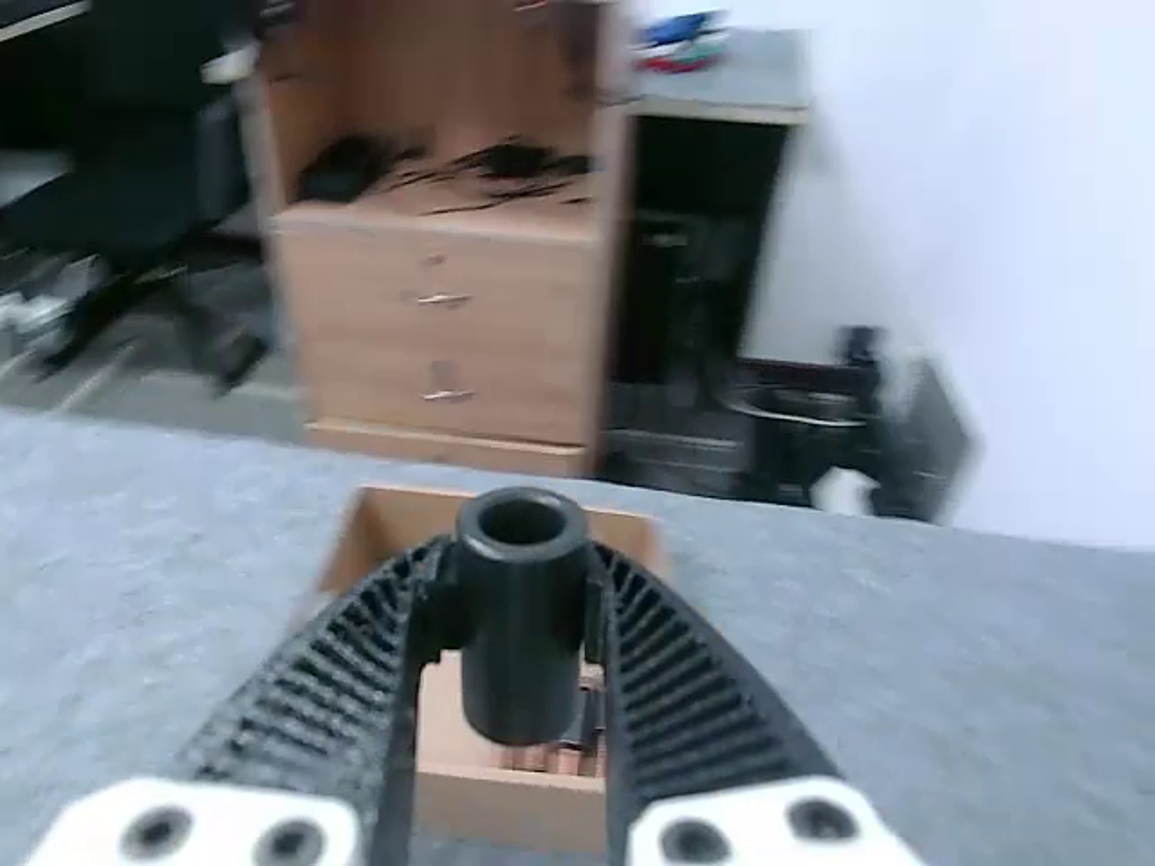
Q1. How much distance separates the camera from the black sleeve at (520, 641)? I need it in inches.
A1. I'd estimate 4.9 in.

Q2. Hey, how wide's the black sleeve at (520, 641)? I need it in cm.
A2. Best guess: 1.8 cm.

